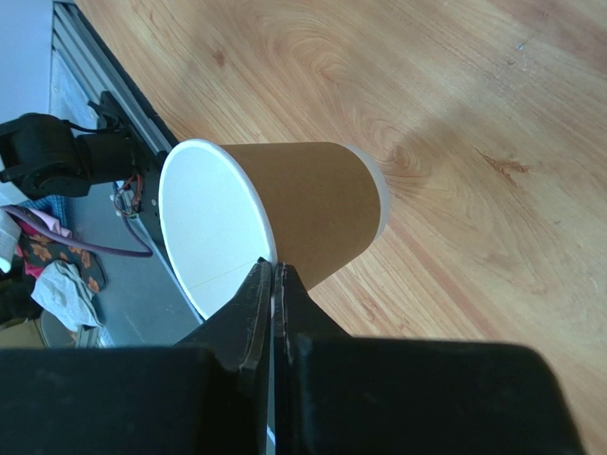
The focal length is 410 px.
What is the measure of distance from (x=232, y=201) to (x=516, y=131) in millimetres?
152

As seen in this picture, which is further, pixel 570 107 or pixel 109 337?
pixel 109 337

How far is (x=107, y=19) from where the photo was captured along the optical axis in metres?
0.50

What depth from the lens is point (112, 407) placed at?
30 millimetres

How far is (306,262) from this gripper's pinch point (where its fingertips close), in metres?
0.02

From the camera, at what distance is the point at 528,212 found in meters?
0.23

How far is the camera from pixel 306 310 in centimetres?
9.7

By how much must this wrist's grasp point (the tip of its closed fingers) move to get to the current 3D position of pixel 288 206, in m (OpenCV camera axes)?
(0.007, -0.025, 0.005)

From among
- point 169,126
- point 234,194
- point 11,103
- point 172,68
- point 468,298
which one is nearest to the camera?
point 234,194

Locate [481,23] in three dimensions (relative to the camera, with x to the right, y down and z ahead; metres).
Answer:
(0.093, -0.107, 0.220)

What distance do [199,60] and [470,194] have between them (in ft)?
0.94

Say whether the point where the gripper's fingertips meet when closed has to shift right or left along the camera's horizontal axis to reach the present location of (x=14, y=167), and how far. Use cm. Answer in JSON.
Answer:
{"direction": "left", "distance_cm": 29.0}

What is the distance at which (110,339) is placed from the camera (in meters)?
0.76

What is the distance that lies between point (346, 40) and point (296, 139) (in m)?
0.08

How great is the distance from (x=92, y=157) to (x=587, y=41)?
46.3 centimetres

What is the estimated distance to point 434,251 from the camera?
268mm

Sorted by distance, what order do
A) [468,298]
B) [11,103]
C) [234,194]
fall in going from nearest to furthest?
[234,194] → [468,298] → [11,103]

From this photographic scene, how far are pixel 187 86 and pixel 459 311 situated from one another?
331 mm

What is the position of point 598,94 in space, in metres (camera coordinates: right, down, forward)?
(0.134, -0.061, 0.195)

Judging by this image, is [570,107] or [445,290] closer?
[570,107]

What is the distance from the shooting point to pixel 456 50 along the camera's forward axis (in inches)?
9.11

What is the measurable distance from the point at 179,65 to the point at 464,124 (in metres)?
0.30

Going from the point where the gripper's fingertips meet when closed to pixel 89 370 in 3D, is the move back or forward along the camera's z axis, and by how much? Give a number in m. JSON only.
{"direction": "back", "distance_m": 0.118}

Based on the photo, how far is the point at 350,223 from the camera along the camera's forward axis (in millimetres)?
187

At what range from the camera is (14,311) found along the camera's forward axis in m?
3.10

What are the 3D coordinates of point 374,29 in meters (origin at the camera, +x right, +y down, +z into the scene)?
(0.044, -0.126, 0.261)

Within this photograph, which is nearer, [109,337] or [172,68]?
[172,68]
